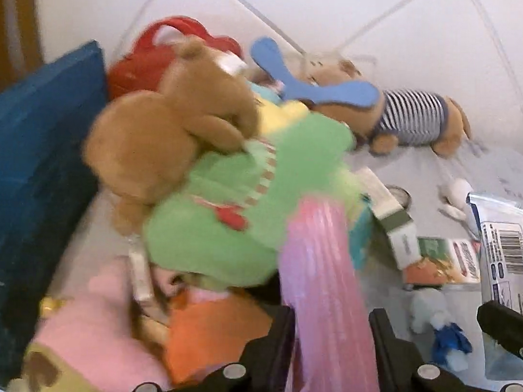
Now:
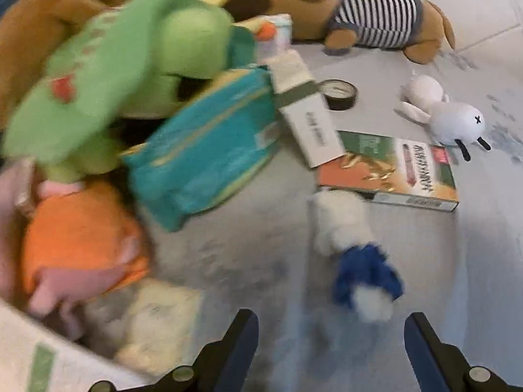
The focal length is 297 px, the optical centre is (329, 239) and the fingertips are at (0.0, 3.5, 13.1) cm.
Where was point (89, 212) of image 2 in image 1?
[243, 317]
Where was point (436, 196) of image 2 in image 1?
[480, 281]
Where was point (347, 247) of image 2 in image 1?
[440, 327]
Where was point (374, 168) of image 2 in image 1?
[439, 266]
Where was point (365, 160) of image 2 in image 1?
[431, 260]
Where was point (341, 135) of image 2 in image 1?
[419, 244]
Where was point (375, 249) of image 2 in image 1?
[456, 326]
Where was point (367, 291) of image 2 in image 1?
[456, 354]
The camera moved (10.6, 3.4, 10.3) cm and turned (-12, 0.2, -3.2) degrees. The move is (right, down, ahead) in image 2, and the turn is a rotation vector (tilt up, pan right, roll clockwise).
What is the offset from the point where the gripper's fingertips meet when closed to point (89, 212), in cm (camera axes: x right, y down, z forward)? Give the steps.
In image 1: (243, 317)
Lens distortion: too large to triangulate
Depth by eye ≈ 17.8 cm
Right of the camera ≈ -19.0 cm
Down from the camera ≈ -2.2 cm
Offset = (right, down, depth) − fingertips = (-19.0, -2.2, 17.8) − (0.0, 3.5, 13.1) = (-19.0, -5.7, 4.7) cm
If I closed now, would that point be between the fingertips? no
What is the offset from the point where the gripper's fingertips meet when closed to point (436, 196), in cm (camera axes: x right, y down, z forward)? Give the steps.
In image 1: (480, 281)
Lens distortion: too large to triangulate
Depth by eye ≈ 28.0 cm
Right of the camera ≈ 10.7 cm
Down from the camera ≈ -4.3 cm
Offset = (right, down, depth) − fingertips = (10.7, -4.3, 28.0) − (0.0, 3.5, 13.1) = (10.7, -7.8, 14.9) cm
If I closed now, would that point be between the fingertips? no
